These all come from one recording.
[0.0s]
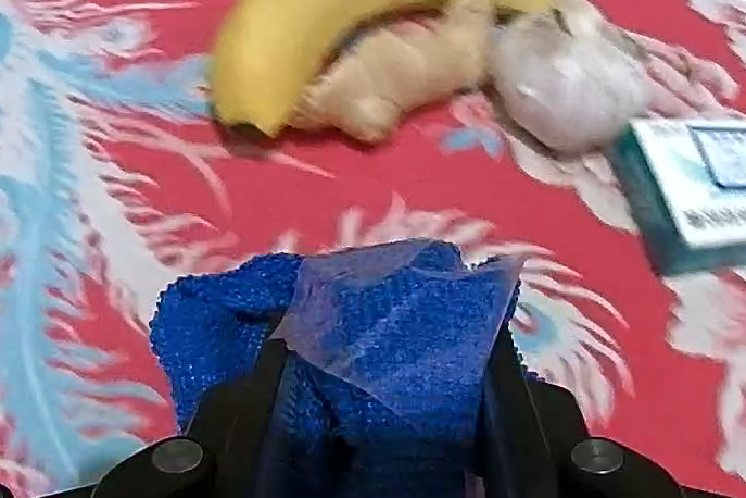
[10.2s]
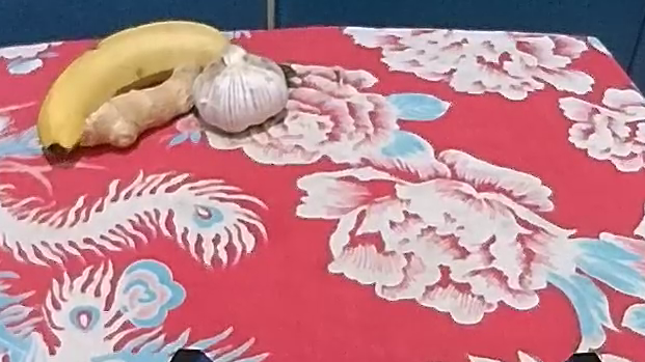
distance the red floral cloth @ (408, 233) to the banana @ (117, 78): 21 cm
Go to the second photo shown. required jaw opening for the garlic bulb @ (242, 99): 5 cm
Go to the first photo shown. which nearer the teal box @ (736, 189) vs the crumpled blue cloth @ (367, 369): the crumpled blue cloth
